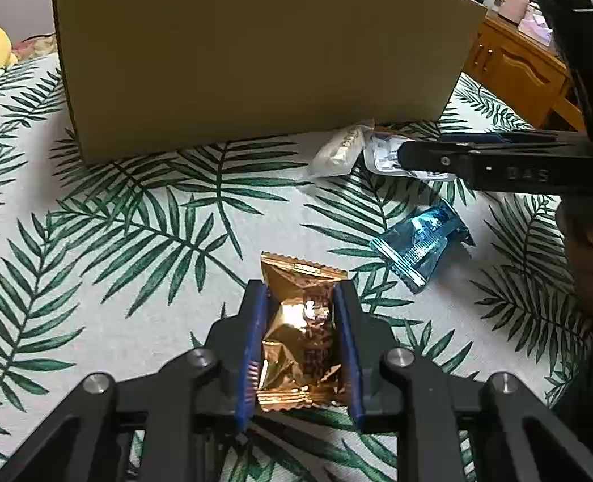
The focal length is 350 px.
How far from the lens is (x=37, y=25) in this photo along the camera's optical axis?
119.8 cm

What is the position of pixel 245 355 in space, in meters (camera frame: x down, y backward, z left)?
(0.027, -0.079, 0.012)

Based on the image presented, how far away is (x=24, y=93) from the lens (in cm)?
22.8

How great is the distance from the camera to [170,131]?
7.75 inches

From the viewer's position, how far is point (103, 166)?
19.2 centimetres

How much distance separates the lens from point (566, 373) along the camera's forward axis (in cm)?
15.0

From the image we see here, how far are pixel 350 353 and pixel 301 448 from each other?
0.07 metres

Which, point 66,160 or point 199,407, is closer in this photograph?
point 199,407

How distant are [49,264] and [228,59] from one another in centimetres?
14.7

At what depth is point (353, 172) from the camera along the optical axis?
0.23 metres

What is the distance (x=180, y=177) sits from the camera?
198 mm

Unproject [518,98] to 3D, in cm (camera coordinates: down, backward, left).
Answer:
(-56.1, -113.8, -92.2)

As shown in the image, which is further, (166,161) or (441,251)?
(166,161)

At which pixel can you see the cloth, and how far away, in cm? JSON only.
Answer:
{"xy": [23, 278], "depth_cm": 13.6}

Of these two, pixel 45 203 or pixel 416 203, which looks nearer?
pixel 45 203

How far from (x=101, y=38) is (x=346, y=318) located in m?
0.17

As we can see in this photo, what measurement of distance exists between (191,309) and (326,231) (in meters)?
0.09

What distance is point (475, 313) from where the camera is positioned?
173 millimetres
